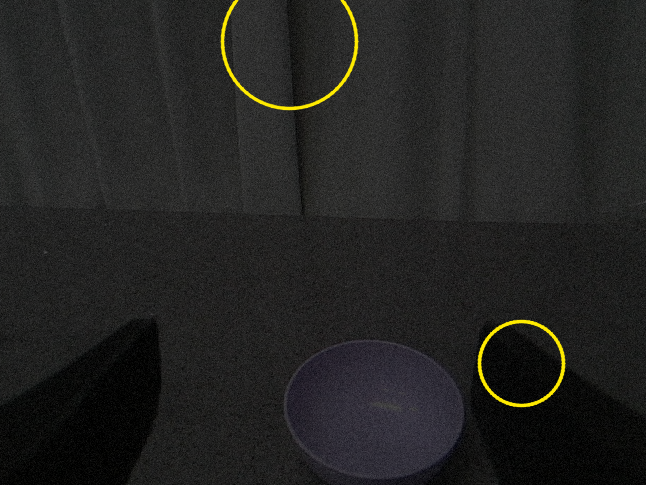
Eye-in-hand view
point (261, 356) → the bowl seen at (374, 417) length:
14.6cm
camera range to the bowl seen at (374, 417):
43.8cm
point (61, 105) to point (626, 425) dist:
87.0cm
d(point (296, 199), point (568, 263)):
38.9cm
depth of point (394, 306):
60.1cm
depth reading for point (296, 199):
80.6cm
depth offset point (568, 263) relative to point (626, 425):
59.1cm
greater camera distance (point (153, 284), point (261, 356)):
point (153, 284)
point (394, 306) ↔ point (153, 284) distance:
30.2cm
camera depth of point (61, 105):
79.2cm
